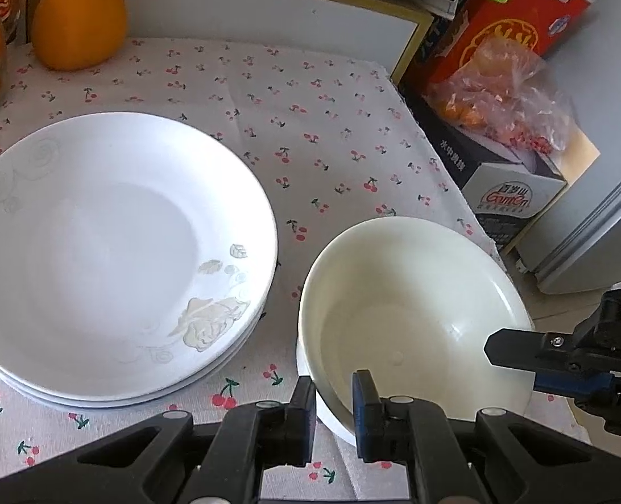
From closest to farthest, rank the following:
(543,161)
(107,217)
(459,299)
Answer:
(459,299)
(107,217)
(543,161)

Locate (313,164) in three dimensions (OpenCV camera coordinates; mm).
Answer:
(2, -71, 340)

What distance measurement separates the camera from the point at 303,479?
0.610ft

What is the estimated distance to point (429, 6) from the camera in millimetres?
503

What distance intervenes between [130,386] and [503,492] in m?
0.146

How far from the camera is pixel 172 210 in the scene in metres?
0.236

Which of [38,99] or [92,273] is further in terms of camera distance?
[38,99]

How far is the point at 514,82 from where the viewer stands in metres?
0.604

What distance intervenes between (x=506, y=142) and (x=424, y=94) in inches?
6.65

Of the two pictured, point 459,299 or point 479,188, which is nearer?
point 459,299

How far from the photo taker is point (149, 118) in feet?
0.781

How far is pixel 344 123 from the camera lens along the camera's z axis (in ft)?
1.297

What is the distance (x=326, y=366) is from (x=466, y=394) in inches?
2.80

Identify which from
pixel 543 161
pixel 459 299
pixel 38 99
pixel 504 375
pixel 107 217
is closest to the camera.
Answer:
pixel 504 375

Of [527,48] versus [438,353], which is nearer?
[438,353]

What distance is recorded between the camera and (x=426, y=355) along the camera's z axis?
0.193 m

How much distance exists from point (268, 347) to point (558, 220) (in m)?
0.739

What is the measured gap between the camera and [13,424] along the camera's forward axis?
0.154 metres

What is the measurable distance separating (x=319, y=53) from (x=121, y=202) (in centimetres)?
34.9

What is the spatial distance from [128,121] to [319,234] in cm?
14.9

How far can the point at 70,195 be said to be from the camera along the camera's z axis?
8.63 inches

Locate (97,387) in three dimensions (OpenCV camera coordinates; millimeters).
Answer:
(-88, 54, 151)

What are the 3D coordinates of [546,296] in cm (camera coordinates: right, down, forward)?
(52.9, 9.2, 83.8)
